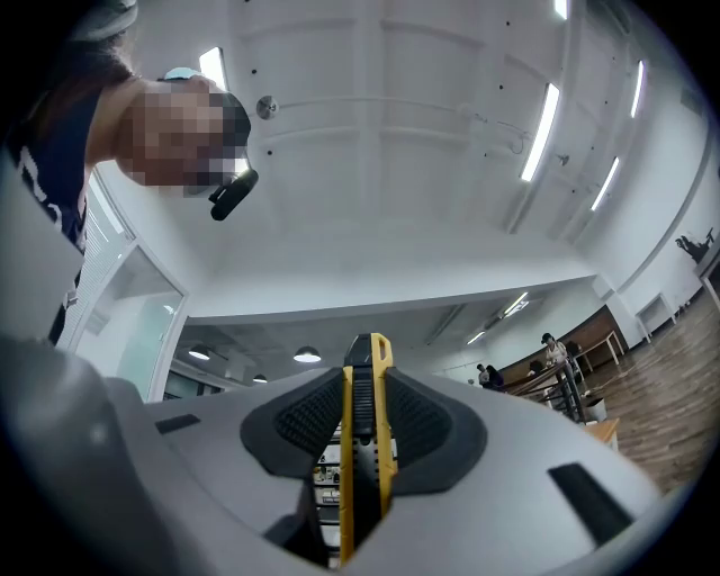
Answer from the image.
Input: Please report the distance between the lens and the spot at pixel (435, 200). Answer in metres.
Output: 2.50m
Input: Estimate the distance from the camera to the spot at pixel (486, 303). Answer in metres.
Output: 4.83m
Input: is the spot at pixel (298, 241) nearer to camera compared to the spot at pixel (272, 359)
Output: yep
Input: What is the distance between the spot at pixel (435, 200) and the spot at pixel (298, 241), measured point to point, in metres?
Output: 2.30m
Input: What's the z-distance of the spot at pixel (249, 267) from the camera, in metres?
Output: 2.17m
